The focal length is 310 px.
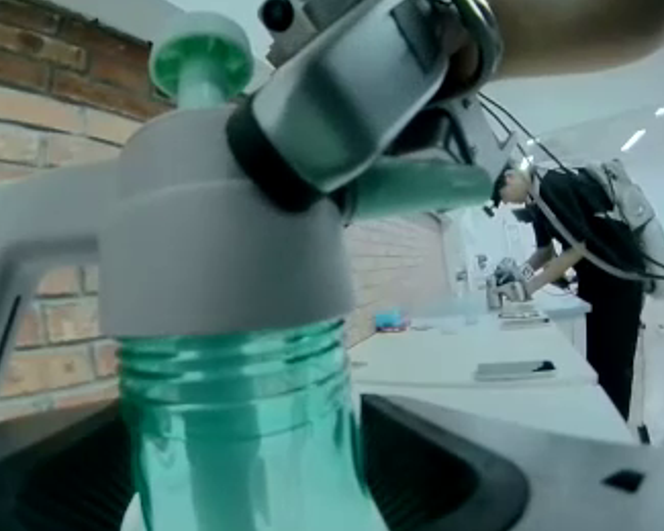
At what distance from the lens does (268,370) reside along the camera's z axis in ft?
0.219

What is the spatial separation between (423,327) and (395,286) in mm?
326

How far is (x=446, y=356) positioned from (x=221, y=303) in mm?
829

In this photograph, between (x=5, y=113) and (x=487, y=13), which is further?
(x=5, y=113)

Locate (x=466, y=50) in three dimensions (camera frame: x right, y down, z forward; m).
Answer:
(0.058, -0.084, 0.108)

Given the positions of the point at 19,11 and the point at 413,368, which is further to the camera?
the point at 413,368

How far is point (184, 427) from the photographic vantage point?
2.43 inches

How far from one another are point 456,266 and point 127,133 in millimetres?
3000

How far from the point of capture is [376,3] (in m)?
0.066

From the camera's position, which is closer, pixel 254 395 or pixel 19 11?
pixel 254 395

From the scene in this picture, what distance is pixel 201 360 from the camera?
0.061 meters

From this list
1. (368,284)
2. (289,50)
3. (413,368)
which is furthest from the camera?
(368,284)

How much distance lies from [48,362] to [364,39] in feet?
1.420

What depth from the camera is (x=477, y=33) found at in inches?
3.86

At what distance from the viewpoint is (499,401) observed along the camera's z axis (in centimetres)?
50.3

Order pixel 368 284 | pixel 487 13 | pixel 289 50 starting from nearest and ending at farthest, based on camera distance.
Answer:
pixel 487 13 < pixel 289 50 < pixel 368 284

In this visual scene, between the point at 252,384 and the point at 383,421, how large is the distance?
0.039m

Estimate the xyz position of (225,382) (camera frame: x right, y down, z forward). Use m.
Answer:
(-0.022, 0.026, 0.063)

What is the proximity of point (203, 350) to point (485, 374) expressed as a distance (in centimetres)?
66.2

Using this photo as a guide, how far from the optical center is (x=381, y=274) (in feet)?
4.375

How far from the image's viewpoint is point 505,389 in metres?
0.539

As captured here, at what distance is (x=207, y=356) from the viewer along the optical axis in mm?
62

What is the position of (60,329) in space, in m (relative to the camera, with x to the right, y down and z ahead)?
(-0.327, 0.086, 0.284)
